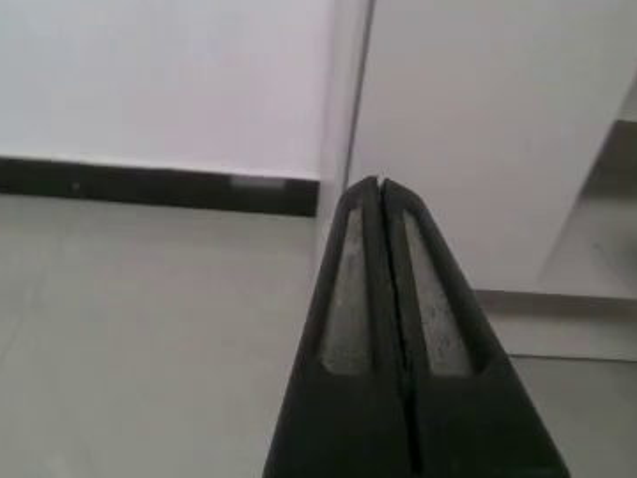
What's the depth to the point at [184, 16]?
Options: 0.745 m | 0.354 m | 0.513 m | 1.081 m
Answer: 0.745 m
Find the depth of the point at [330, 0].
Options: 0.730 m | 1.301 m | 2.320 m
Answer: 0.730 m
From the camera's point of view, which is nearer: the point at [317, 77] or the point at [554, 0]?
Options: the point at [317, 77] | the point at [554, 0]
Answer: the point at [554, 0]
